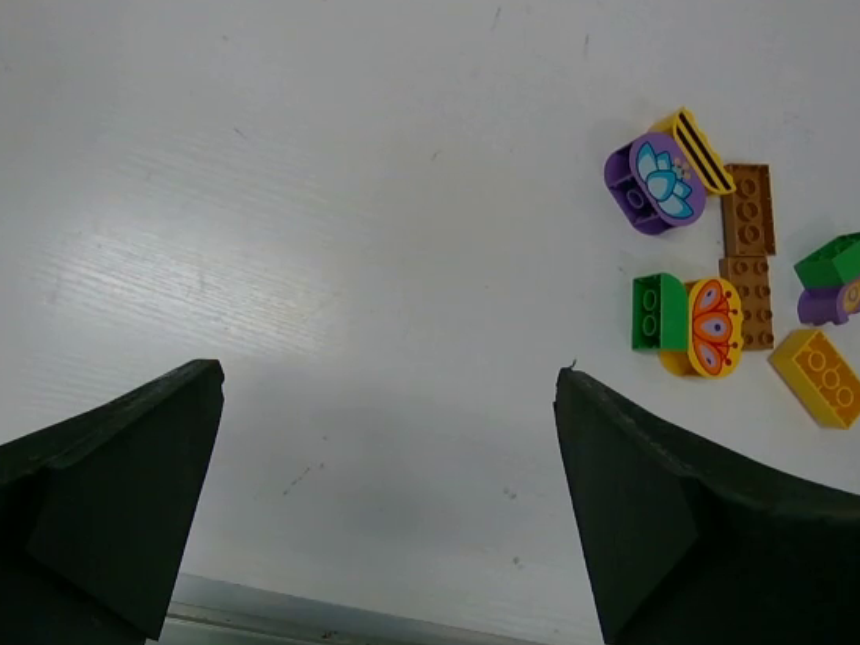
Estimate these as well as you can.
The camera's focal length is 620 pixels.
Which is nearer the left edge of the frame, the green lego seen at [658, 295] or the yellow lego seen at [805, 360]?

the green lego

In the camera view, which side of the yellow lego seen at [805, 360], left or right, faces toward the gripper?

left

